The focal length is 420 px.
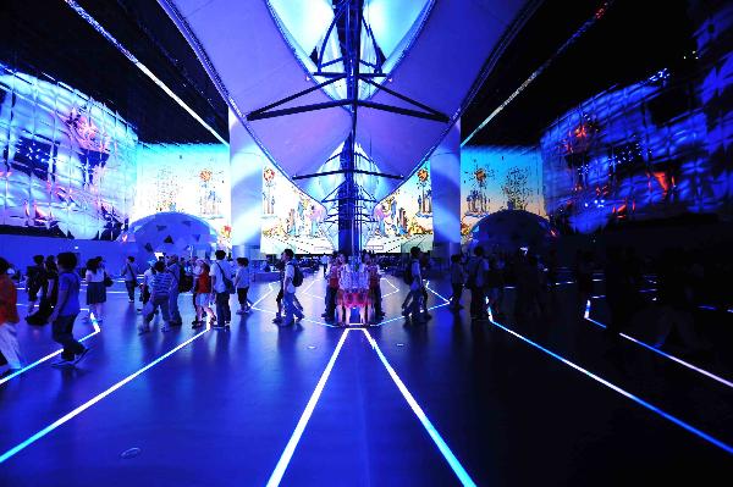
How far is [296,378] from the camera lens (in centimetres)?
457

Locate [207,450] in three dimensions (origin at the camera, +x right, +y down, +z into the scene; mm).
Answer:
(-1074, 1399, 2846)

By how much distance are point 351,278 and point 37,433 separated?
5434 millimetres

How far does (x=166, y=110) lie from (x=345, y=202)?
1573cm

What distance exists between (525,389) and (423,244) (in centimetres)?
3503

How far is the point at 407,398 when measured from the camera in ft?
12.8

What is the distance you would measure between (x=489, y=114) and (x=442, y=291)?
71.9 ft

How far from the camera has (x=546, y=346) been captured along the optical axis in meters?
6.02

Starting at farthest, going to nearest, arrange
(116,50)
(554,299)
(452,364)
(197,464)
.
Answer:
(116,50) > (554,299) > (452,364) > (197,464)

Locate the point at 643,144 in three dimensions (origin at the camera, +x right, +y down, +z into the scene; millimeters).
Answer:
(11465, -4100, 17500)

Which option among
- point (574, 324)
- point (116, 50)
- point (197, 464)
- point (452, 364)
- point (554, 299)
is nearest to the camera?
point (197, 464)

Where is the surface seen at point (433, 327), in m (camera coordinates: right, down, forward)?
(1.24, 1.57, 7.85)

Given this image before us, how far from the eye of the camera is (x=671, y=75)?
15703 mm

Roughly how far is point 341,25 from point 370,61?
1.59 m

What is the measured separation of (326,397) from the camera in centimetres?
393

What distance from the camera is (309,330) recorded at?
25.6ft

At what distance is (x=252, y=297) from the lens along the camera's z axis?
1477cm

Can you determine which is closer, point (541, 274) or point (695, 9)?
point (541, 274)

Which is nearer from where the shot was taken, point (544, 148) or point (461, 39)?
point (461, 39)

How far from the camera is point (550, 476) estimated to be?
8.19 feet

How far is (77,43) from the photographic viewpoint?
22.1 m

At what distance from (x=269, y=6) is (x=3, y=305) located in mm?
6503

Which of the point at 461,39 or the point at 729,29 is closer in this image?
the point at 461,39
